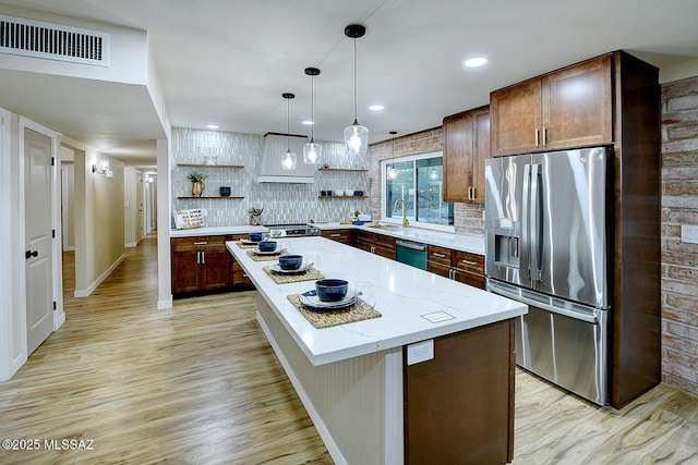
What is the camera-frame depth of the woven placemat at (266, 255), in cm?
268.4
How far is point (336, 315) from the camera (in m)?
1.48
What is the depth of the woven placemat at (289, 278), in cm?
214.8
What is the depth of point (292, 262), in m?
2.21
